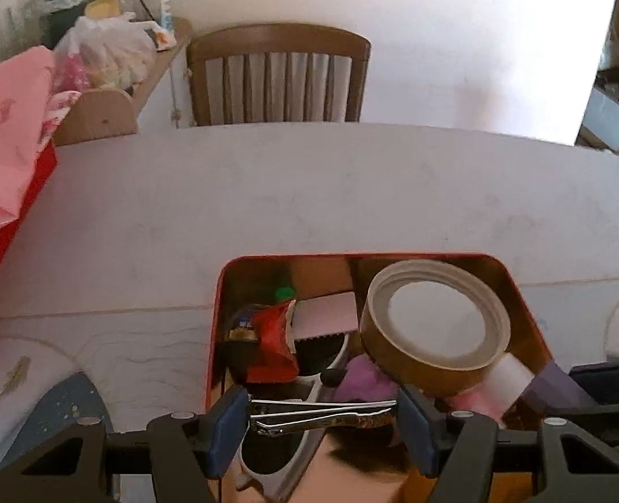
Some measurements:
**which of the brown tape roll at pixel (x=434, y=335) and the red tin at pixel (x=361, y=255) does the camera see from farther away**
red tin

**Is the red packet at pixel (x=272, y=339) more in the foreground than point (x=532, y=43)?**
Yes

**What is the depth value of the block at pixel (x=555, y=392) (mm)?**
135

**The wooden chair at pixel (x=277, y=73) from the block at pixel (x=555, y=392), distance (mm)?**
1056

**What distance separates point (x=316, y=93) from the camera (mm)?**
1073

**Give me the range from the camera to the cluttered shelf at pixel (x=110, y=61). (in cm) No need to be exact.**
54

